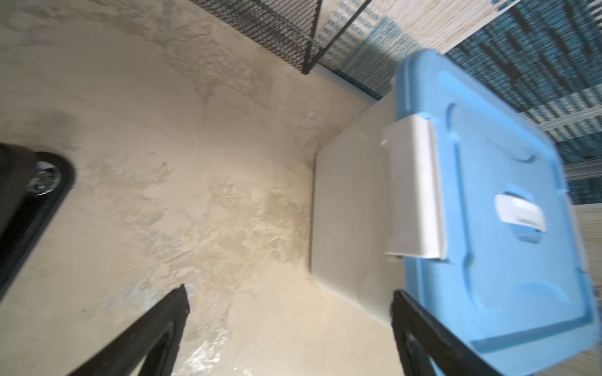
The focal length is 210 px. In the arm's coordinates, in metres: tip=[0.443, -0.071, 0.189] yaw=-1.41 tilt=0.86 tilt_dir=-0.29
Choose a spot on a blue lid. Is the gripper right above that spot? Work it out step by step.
Blue lid: pixel (509, 290)
Where the gripper would land: (219, 270)
Gap right in the picture ≈ 0.192 m
Gap up in the picture ≈ -0.010 m
Picture right, in the arm's axes = (cos(yaw), sin(yaw)) = (cos(-1.41), sin(-1.41)) = (0.160, -0.987)
Picture up, in the arm's axes = (-sin(yaw), cos(yaw)) = (0.987, 0.160)
Move = gap right × picture right + gap up × picture up = 0.192 × (0.160, -0.987) + (-0.010) × (0.987, 0.160) = (0.021, -0.191) m
New position = tip + move = (0.443, -0.071) + (0.021, -0.191) = (0.464, -0.262) m
Distance to move = √(0.021² + (-0.191)²) = 0.192 m
Lined up (within 0.02 m)? 0.192 ≥ 0.02, so no
